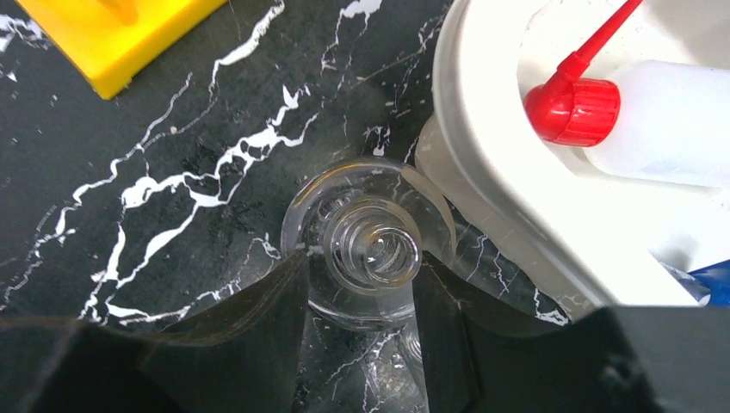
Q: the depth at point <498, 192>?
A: around 71 mm
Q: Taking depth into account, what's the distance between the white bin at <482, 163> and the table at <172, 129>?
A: around 185 mm
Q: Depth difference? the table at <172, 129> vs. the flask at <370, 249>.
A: around 41 mm
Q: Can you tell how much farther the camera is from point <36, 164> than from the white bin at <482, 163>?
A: around 123 mm
